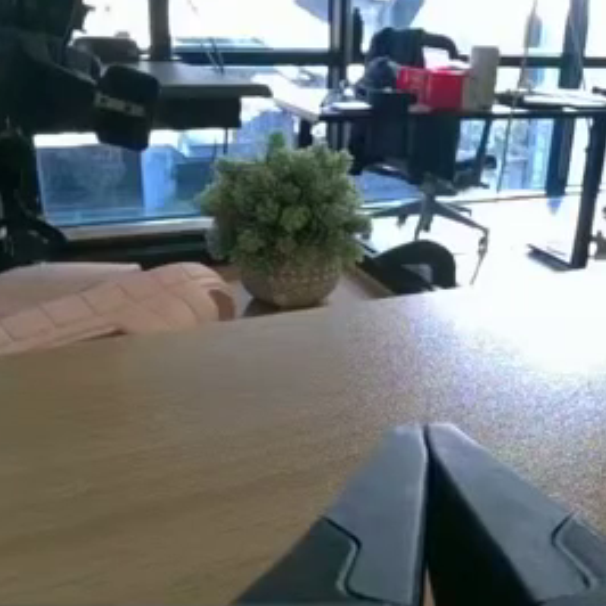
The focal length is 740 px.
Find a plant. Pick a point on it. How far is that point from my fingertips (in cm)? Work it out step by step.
Where the fingertips would meet: at (431, 452), depth ≈ 10.9 cm
Plant: at (283, 199), depth ≈ 60.4 cm
Forward = object depth - fingertip depth = 60.4 - 10.9 = 49.5 cm
Right of the fingertips ≈ -7.3 cm
Down from the fingertips ≈ -12.2 cm
Straight-line distance = √(forward² + right² + down²) = √(49.5² + (-7.3)² + (-12.2)²) = 51.5 cm
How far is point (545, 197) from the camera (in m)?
3.954
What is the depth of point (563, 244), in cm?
365.2
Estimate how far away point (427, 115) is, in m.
2.566
